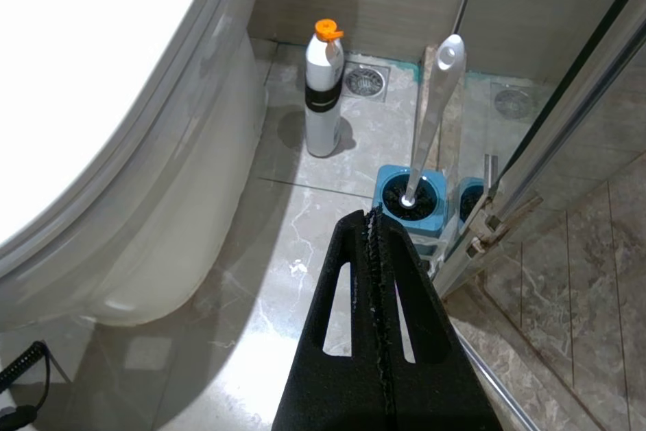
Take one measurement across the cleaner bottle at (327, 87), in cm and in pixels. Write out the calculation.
Actual size ~ 6.0 cm
Edges: (305, 87), (341, 88)
Size in the image = sqrt((341 - 305)**2 + (88 - 87)**2) = 36 px
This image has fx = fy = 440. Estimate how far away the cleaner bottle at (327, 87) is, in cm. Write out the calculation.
Depth = focal length * actual size / size in the image = 440 * 6.0 / 36 = 73.3 cm
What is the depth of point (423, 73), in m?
0.91
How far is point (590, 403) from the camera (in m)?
0.66
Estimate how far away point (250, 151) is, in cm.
86.4
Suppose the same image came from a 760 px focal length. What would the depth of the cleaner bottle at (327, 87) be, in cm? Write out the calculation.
Depth = focal length * actual size / size in the image = 760 * 6.0 / 36 = 126.7 cm
